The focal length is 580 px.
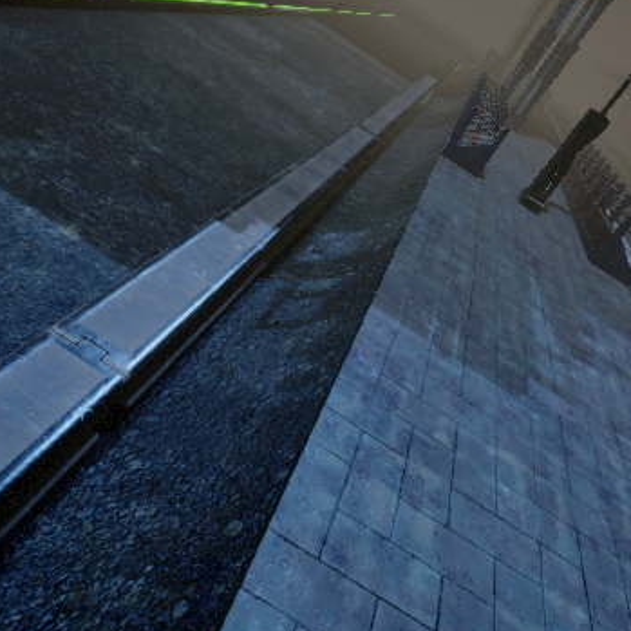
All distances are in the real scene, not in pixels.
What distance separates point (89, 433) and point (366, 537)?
2.21 meters

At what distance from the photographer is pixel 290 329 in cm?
647

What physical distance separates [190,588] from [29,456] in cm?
123

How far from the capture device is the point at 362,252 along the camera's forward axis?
8.43 m

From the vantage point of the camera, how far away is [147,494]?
430 cm

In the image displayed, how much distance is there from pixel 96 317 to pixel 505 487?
365 centimetres

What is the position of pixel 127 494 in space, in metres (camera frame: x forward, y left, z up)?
(4.29, 1.34, -1.28)

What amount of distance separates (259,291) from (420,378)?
2.56 metres

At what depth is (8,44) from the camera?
9.12 meters

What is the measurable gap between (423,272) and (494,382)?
1.91m

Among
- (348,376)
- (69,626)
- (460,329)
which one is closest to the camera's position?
(69,626)

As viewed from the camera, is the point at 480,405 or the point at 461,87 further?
the point at 461,87

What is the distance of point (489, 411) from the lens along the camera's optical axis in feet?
18.7

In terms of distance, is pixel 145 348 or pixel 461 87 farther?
pixel 461 87

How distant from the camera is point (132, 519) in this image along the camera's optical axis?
4095 mm

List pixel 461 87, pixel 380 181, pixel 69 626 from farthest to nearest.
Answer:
pixel 461 87 → pixel 380 181 → pixel 69 626

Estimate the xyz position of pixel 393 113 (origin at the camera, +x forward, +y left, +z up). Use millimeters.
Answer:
(15682, -2179, 5621)

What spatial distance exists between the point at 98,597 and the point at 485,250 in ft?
25.2

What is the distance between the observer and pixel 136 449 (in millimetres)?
4693

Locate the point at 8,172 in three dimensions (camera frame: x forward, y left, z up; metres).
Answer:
(6.71, 3.49, 1.64)

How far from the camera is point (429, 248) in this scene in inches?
325

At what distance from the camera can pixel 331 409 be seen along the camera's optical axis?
459 cm
